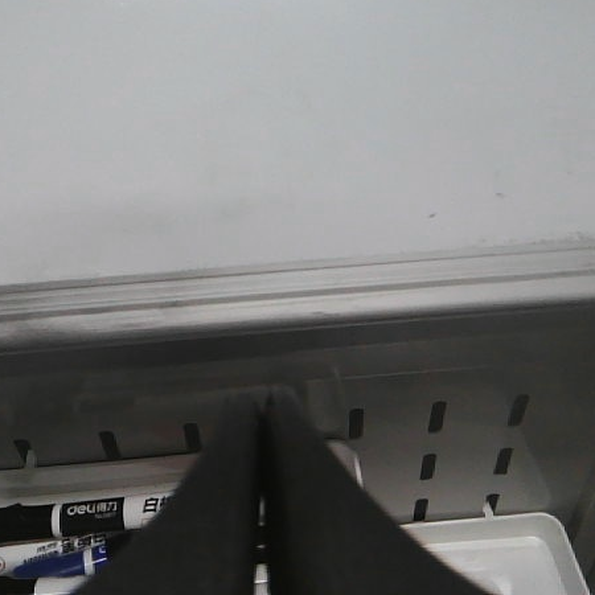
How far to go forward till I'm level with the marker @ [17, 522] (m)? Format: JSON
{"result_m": 0.144}

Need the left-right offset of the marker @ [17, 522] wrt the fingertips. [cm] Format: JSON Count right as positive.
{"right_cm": -11.3}

